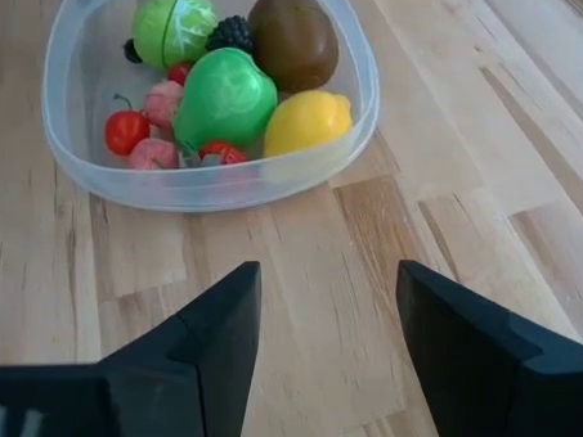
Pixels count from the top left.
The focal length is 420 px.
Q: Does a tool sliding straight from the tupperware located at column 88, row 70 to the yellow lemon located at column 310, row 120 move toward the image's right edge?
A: yes
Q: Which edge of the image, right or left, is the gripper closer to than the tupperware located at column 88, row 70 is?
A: right
